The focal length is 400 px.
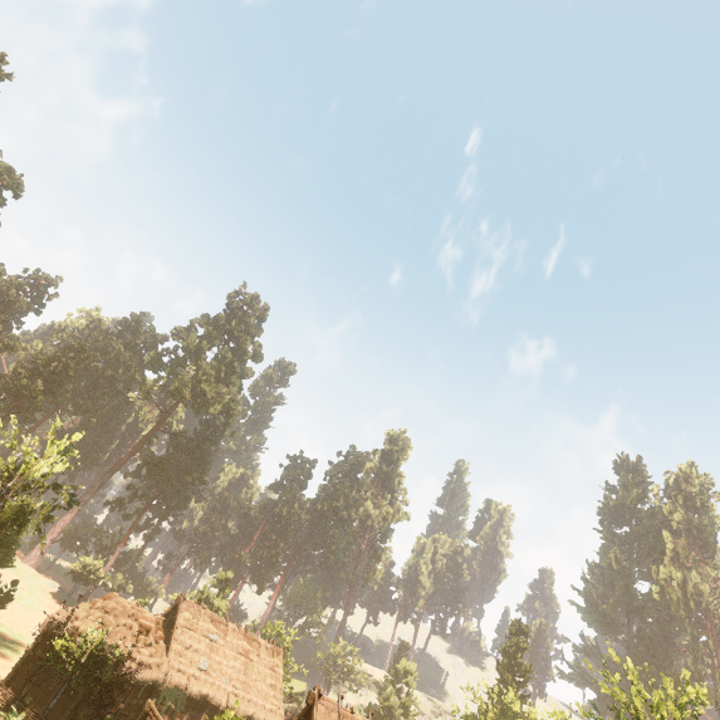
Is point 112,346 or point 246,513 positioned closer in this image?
point 112,346

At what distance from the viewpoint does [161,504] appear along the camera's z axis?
214 ft

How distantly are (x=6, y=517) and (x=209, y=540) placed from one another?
5000 cm

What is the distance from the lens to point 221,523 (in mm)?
74611

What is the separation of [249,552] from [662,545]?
8033 centimetres

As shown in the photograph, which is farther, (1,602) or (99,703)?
(1,602)

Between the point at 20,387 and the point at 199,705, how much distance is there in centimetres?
4207

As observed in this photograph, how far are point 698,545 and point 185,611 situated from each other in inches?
3427

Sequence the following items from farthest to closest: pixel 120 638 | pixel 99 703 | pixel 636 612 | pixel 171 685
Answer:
pixel 636 612 → pixel 171 685 → pixel 120 638 → pixel 99 703

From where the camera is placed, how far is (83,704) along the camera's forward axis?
23792mm

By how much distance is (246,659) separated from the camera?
36.4m

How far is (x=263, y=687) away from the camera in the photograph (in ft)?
117

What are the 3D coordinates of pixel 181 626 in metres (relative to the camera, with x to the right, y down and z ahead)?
(-14.89, 22.11, 33.48)

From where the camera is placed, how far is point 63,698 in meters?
24.2

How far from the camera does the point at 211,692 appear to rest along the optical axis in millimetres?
31673

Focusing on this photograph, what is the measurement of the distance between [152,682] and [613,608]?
8330 centimetres

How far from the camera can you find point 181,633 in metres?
32.9

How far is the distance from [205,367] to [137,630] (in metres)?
43.5

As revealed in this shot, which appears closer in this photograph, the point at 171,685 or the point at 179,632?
the point at 171,685

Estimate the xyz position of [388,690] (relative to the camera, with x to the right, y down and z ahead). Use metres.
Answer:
(3.61, 42.67, 52.76)

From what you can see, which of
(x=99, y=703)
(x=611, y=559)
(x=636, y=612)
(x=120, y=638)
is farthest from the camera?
(x=611, y=559)

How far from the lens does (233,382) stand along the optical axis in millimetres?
71090

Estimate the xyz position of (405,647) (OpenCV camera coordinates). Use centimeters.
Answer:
(780, 5070, 7193)
